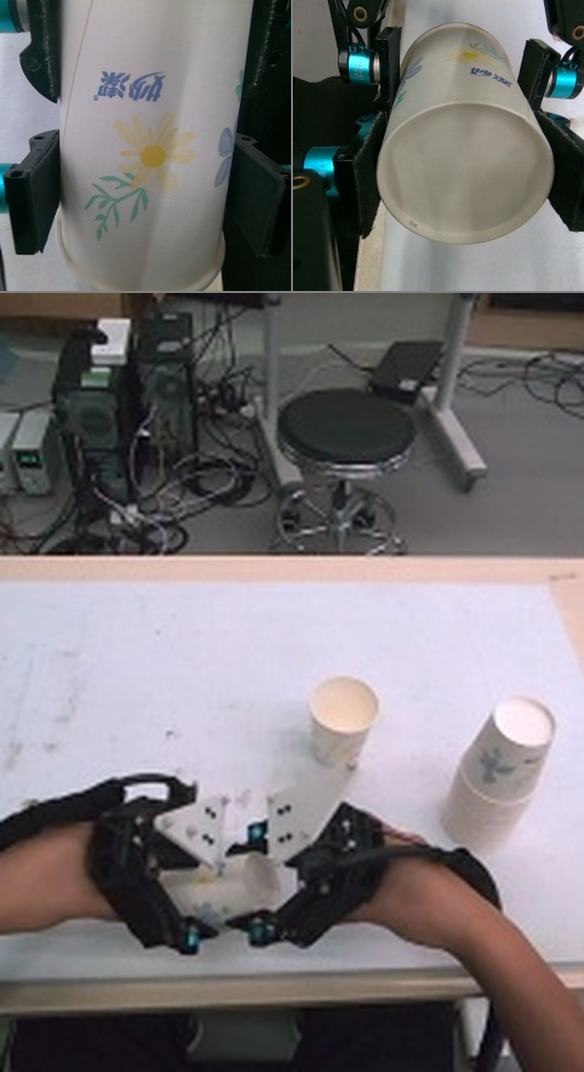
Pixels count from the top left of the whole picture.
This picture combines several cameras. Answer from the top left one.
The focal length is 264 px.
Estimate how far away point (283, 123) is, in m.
0.278
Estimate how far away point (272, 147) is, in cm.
27.6
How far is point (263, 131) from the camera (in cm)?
27.9
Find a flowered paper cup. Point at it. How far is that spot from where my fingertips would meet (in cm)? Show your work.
Where the fingertips would meet: pixel (139, 162), depth ≈ 11.4 cm
Flowered paper cup: pixel (150, 150), depth ≈ 6.1 cm
Forward = object depth - fingertip depth = 6.1 - 11.4 = -5.3 cm
Right of the fingertips ≈ -0.2 cm
Down from the fingertips ≈ -0.6 cm
Total distance = √(forward² + right² + down²) = √((-5.3)² + (-0.2)² + (-0.6)²) = 5.3 cm
